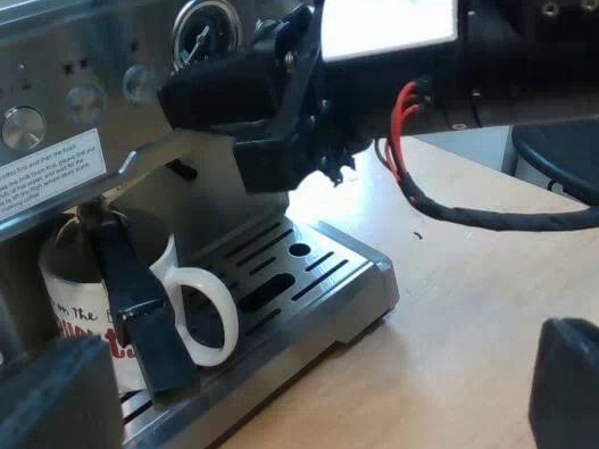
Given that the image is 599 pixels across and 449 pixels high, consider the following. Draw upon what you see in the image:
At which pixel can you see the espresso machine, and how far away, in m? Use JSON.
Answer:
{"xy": [49, 57], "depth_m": 0.292}

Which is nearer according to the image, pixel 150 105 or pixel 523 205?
pixel 150 105

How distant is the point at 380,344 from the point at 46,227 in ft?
0.903

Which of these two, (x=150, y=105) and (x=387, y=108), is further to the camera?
(x=150, y=105)

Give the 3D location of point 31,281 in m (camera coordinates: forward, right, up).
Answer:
(0.458, -0.176, -0.037)

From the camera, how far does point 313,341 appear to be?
51.7 centimetres

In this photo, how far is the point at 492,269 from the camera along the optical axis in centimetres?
64.1

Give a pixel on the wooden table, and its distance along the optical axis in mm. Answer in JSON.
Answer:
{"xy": [483, 309], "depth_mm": 598}

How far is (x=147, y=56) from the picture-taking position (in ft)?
1.076

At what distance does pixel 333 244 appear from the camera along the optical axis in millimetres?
582

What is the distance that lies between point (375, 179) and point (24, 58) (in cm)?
52.7

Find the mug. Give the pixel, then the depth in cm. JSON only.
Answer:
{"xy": [73, 285], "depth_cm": 40.4}

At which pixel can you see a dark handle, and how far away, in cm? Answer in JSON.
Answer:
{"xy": [135, 302], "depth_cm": 31.8}

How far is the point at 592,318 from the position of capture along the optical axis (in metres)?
0.586

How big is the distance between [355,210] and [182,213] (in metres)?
0.235

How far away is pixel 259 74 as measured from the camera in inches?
10.88

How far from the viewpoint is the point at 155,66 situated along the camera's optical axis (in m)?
0.334

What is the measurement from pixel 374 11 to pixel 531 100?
0.066 metres

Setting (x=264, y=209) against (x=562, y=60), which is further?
(x=264, y=209)

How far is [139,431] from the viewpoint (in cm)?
43.5

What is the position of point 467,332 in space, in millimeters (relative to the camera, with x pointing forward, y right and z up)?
(575, 140, -90)
